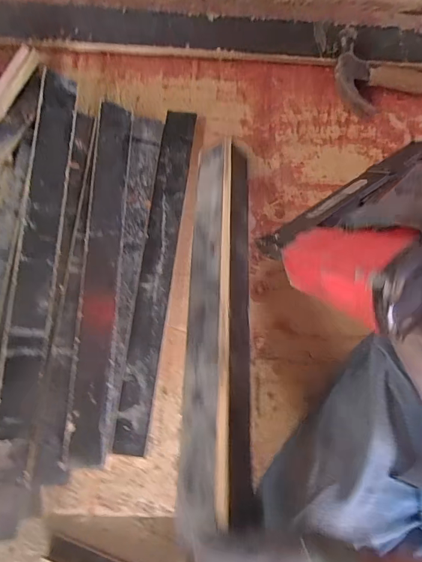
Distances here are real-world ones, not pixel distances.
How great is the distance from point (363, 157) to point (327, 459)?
1.478 ft

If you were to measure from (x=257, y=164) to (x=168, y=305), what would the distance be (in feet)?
0.849

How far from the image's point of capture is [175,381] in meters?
0.505

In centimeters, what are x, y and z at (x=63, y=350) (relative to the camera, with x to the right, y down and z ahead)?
(-18.8, 9.0, 46.8)

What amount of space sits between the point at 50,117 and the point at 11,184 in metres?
0.109

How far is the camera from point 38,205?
0.502m

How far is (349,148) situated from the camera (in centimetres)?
60.2

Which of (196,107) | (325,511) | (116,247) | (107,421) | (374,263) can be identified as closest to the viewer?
(374,263)

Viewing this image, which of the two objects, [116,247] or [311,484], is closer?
[311,484]

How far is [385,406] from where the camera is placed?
1.300 ft

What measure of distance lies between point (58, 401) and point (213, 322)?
8.64 inches

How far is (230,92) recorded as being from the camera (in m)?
0.617

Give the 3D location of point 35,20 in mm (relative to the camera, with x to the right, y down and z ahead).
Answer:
(-276, -408, 603)

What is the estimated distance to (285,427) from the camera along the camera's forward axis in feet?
1.609

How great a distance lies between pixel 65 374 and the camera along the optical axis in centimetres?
46.0

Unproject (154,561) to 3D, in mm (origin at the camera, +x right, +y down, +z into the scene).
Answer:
(-161, 801, 1018)

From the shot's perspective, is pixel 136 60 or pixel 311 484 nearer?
pixel 311 484

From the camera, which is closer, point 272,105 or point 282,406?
point 282,406

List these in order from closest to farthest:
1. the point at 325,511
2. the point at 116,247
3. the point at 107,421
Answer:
1. the point at 325,511
2. the point at 107,421
3. the point at 116,247

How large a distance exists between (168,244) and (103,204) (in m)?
0.106

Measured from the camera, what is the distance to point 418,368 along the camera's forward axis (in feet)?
1.312

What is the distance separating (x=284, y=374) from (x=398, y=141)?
0.421 metres

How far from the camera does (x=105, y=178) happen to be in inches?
21.39
